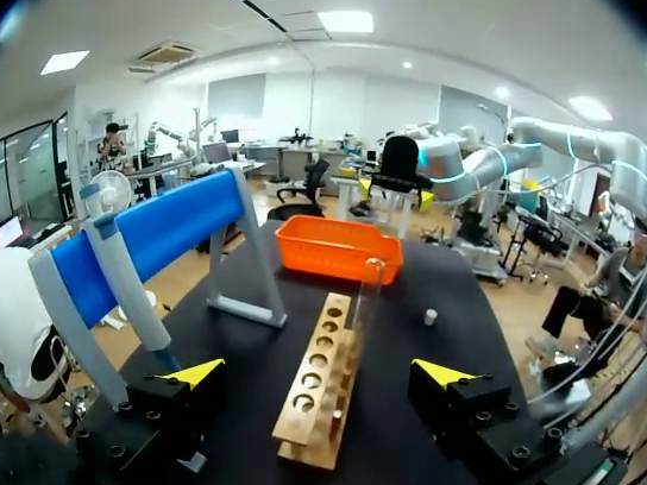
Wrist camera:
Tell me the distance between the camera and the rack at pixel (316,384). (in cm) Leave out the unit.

25.3

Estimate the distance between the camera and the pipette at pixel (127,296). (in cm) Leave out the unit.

14.5

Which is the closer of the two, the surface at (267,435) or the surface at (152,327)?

surface at (152,327)

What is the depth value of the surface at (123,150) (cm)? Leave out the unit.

286.9

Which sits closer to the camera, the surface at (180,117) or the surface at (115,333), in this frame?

surface at (115,333)

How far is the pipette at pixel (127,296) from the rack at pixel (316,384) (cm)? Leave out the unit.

21.6

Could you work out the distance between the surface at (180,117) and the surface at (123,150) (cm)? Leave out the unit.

225.3

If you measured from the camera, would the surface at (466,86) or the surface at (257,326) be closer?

surface at (257,326)

